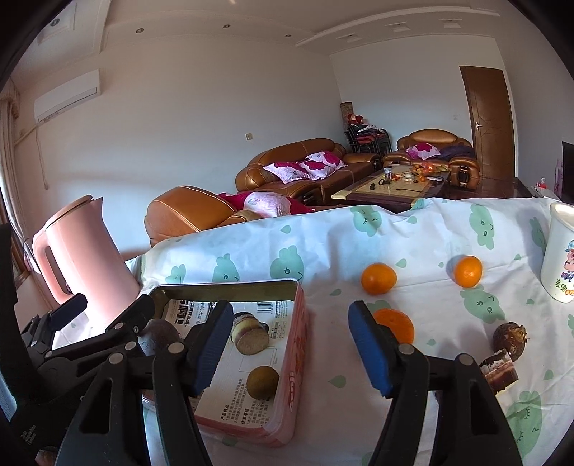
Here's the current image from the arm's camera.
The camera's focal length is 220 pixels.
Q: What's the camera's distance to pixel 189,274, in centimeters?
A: 31.9
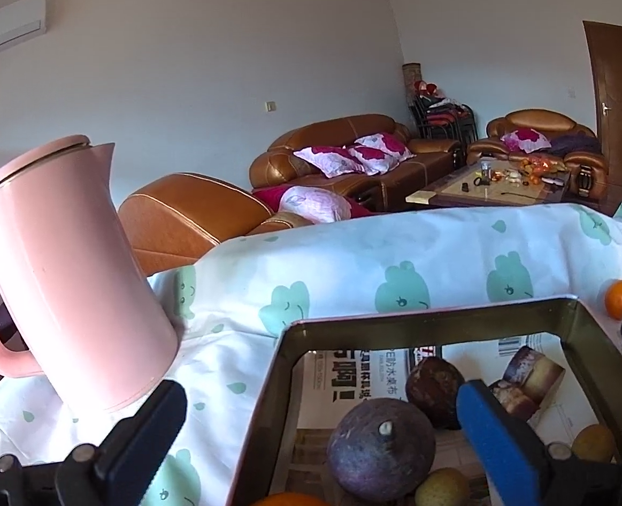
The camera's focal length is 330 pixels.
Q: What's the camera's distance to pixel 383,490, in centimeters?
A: 10.5
